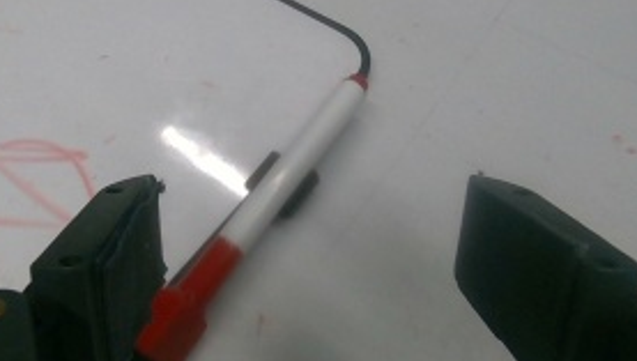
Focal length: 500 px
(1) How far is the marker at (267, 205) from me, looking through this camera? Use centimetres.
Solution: About 15.5 cm from the camera.
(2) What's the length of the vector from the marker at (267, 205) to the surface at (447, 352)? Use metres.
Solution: Looks like 0.068 m.
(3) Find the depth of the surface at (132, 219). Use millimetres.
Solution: Around 80 mm.
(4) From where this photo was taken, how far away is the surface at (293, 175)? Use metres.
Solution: It's roughly 0.161 m from the lens.
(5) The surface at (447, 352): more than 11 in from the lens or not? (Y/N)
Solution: N
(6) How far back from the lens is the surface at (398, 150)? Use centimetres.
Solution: The surface at (398, 150) sits about 18.2 cm away.
